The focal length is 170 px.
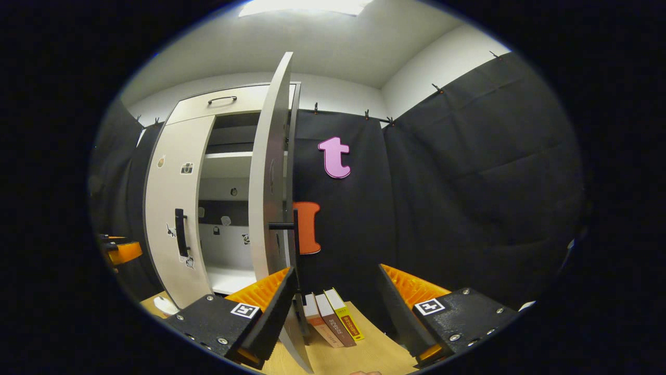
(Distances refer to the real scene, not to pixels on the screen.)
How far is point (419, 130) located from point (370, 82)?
183.8cm

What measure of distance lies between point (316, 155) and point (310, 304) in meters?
0.883

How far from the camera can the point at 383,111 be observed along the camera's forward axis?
1972 mm

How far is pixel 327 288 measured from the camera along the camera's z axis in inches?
32.50

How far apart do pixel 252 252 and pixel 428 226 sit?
0.880m

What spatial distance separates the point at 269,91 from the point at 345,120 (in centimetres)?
103.8

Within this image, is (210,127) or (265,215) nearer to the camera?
(265,215)

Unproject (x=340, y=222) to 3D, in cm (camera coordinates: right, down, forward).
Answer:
(3.4, 20.4, 94.2)

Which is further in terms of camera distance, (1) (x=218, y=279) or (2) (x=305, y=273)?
(2) (x=305, y=273)

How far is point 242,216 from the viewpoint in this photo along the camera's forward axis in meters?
0.648

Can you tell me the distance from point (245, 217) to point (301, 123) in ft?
2.521

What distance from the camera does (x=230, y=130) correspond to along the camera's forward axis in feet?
1.730

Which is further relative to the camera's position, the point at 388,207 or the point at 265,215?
the point at 388,207

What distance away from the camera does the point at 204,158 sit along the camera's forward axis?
39.1cm

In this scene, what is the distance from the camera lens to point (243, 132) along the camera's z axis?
1.835ft

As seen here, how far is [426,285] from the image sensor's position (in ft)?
0.295

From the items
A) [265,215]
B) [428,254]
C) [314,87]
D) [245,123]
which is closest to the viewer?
[265,215]

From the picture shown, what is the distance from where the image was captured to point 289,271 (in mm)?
140

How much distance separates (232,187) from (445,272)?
1127 mm

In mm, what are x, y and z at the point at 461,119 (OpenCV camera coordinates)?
(647, -413, 580)

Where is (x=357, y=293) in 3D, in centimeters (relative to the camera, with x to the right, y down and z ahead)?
(14.3, 71.7, 84.5)

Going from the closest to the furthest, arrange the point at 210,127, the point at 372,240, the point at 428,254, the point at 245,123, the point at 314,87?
the point at 210,127 → the point at 245,123 → the point at 428,254 → the point at 372,240 → the point at 314,87

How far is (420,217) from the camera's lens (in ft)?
2.757
